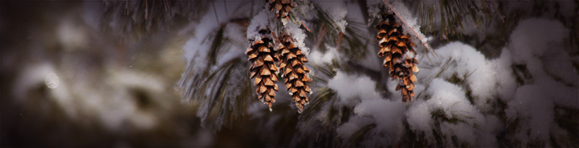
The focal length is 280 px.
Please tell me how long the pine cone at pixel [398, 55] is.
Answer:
roughly 12.5cm
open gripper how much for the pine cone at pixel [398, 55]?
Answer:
roughly 4.4cm
